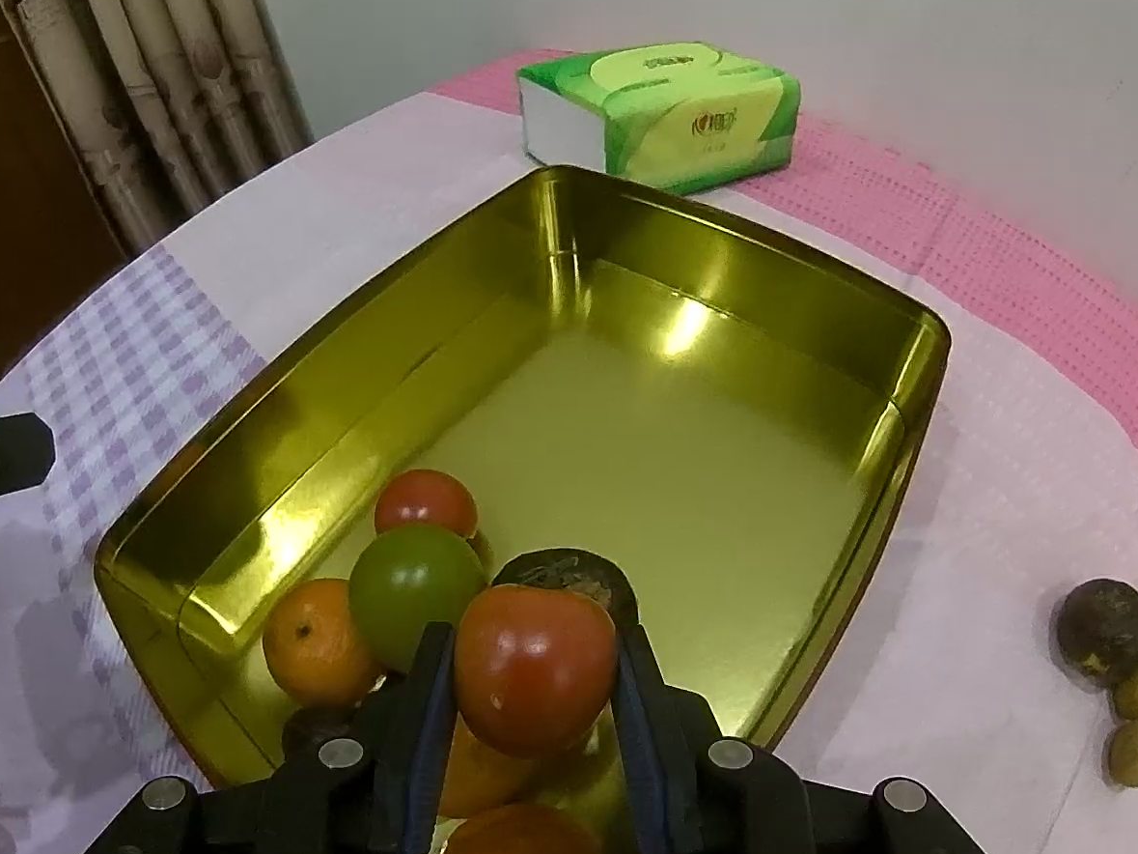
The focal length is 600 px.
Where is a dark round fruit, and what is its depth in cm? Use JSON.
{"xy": [579, 571], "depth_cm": 15.6}
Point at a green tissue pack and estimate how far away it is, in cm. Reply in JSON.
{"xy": [681, 117], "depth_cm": 24.3}
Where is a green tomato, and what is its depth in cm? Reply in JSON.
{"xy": [419, 575], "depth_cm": 13.6}
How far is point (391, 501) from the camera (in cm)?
17.1
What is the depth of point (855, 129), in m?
0.318
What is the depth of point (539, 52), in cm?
45.4
